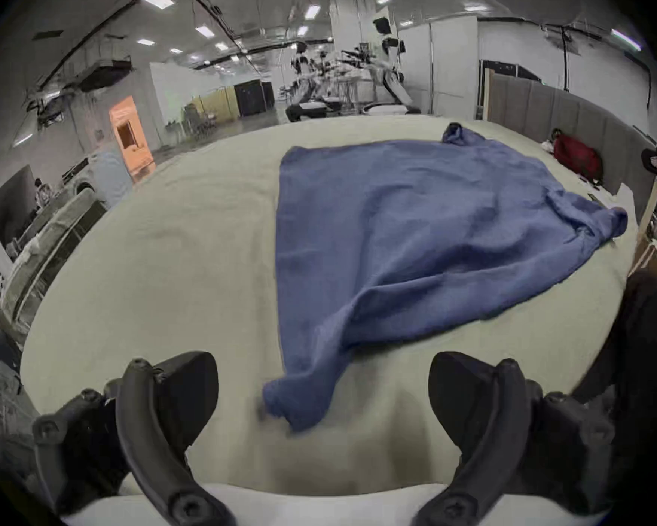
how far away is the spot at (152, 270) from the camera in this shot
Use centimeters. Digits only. 21.3
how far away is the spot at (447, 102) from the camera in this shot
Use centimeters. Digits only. 218.0
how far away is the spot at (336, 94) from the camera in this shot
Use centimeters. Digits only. 377.7
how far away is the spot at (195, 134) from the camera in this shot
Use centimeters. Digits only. 448.0
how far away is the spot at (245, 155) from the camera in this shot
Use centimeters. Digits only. 50.9
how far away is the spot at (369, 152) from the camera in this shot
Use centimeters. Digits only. 37.4
